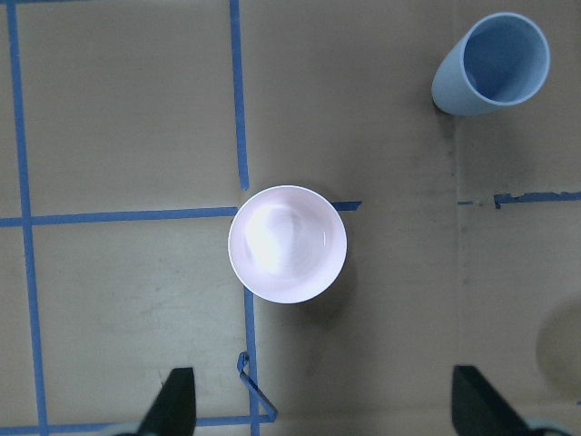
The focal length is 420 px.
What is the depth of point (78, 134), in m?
0.455
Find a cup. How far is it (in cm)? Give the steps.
Position in the image: (495, 68)
Edge pixels: (450, 113), (537, 26)
Size in pixels = √((537 - 450)² + (113 - 26)²) = 123 px
True size ≈ 11.0 cm
Distance from the camera = focal length · true size / size in pixels = 420 · 11.0 / 123 = 37.6 cm
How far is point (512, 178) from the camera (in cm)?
46.6
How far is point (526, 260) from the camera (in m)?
0.471
